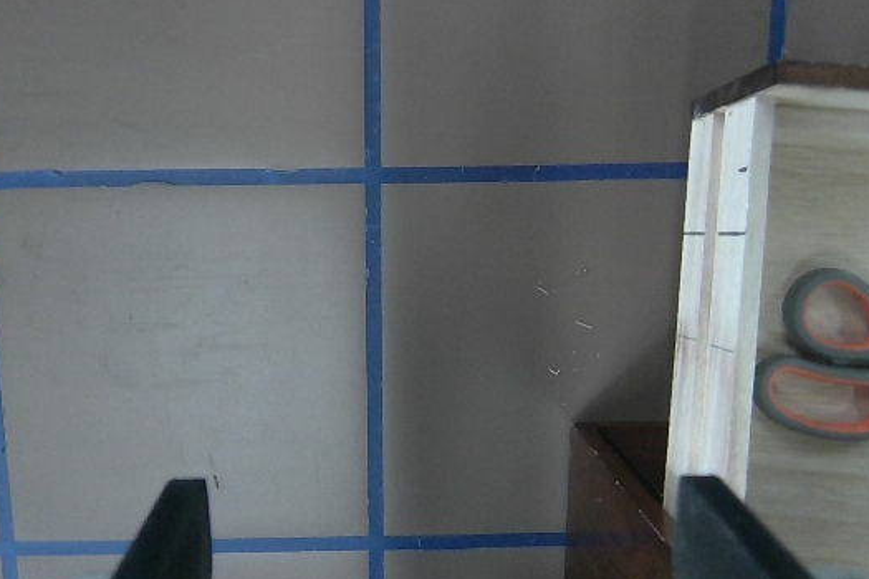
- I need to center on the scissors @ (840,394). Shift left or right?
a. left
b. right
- b.
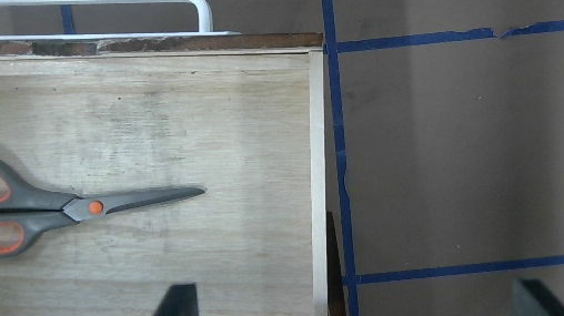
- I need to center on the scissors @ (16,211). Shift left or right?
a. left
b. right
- a.
